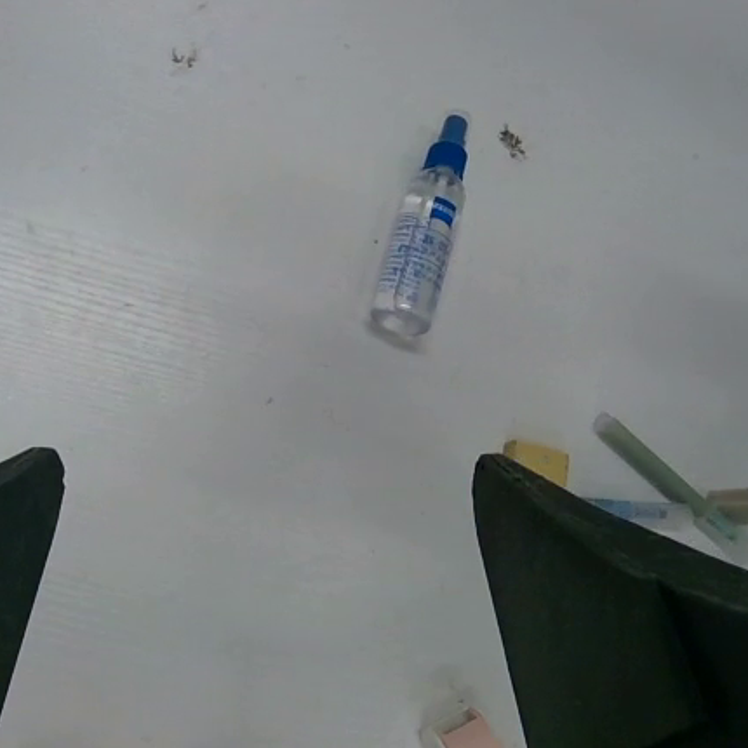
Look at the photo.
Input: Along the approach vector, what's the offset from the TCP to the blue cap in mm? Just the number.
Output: 253
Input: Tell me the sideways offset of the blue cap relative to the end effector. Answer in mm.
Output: right 91
